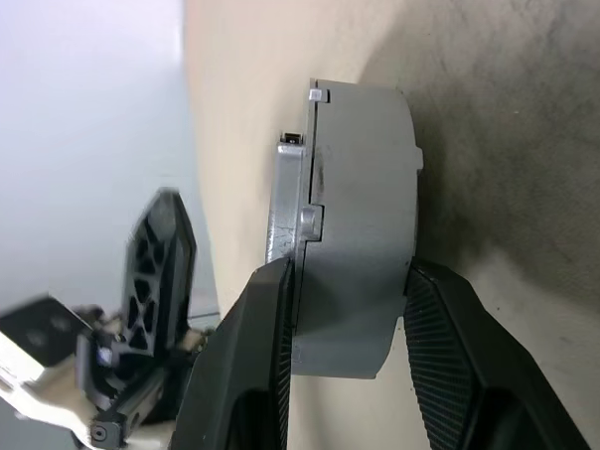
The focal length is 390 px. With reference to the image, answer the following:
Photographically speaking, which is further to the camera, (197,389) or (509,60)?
(509,60)

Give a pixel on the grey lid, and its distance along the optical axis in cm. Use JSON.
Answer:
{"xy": [285, 199], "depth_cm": 10.2}

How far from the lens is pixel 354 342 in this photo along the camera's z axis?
94 millimetres

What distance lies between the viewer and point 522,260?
0.093 metres

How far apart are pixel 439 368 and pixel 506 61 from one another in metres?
0.071

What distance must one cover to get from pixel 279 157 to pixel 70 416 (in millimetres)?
156

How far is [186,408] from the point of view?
2.31 inches

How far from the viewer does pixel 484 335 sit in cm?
6.6

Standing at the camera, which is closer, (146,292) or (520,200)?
(520,200)

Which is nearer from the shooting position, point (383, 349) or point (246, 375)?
point (246, 375)

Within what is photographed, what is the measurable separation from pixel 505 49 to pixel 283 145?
5.8cm

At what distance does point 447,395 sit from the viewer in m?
0.068

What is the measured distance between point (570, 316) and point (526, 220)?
23mm

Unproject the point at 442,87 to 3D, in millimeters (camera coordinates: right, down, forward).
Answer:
(41, -40, 113)

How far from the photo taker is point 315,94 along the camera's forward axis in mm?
101

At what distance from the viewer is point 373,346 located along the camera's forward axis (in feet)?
0.310

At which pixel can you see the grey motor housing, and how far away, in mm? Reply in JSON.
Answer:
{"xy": [368, 235], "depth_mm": 85}

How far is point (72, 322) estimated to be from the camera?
20.1 cm

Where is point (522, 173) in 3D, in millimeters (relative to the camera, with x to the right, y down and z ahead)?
(52, -12, 90)
